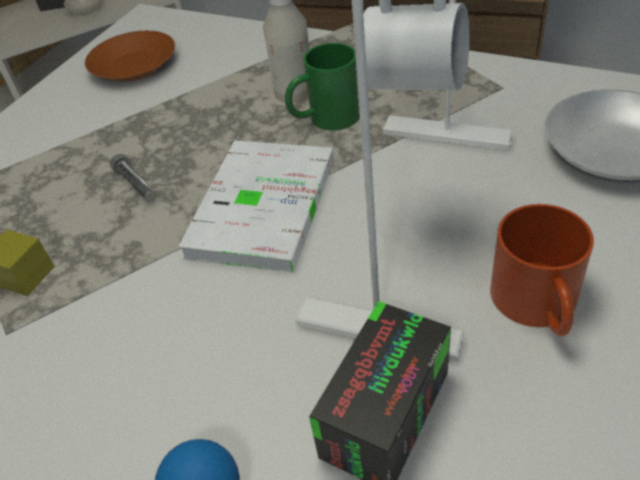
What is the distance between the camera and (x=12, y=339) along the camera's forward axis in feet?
2.245

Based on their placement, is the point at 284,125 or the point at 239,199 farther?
the point at 284,125

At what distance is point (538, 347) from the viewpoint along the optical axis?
0.614 metres

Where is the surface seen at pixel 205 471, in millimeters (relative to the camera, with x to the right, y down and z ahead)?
(-86, 174, 494)

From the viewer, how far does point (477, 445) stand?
55.3 centimetres

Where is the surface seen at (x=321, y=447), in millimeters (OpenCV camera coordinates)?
(1, 169, 538)

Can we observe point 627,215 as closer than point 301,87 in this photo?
Yes

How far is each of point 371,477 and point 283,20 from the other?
1.899 feet

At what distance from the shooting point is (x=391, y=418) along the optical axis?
0.499 meters

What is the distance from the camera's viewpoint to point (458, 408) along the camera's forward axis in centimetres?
57.9

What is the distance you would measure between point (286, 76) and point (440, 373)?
19.50 inches

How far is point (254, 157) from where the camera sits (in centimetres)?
81.9

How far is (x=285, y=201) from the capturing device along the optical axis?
756 mm

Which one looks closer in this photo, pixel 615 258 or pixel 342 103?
pixel 615 258

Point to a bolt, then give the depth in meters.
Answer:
(132, 176), 0.820 meters

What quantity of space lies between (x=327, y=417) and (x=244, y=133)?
0.490m

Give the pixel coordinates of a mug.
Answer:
(328,87)

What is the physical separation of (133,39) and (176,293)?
0.558 m

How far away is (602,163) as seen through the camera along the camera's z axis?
2.541 ft
